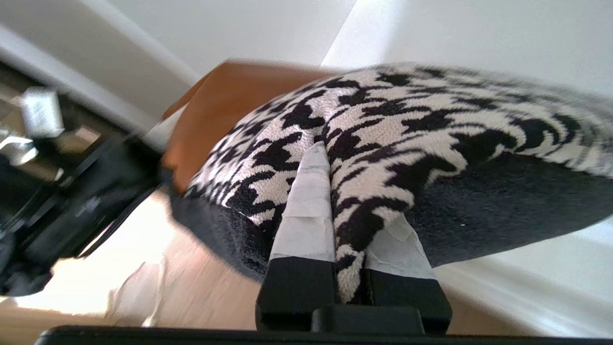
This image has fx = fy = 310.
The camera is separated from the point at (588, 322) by 24 in.
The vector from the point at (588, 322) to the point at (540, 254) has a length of 6 in.
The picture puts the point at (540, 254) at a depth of 27 in.
